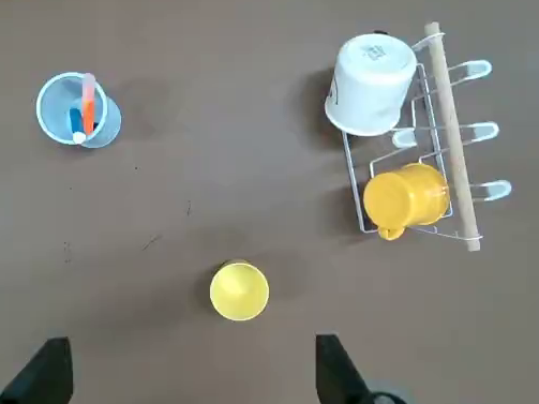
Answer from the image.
- Relative to the gripper, where exactly is the white mug: left/right, above/below, ahead/behind?
[A] 18 centimetres right, 16 centimetres down, 32 centimetres forward
[B] 18 centimetres left, 16 centimetres down, 32 centimetres forward
[C] 18 centimetres left, 16 centimetres up, 32 centimetres forward
[D] 18 centimetres right, 16 centimetres up, 32 centimetres forward
- [D]
- Work out how far left or right the yellow IKEA cup near <407, 196> is from the claw.
[A] 21 centimetres right
[B] 21 centimetres left
- [A]
- how far do the fingers have to go forward to get to the yellow IKEA cup near <407, 196>
[A] 57 centimetres
[B] 30 centimetres
[C] 107 centimetres
- [B]
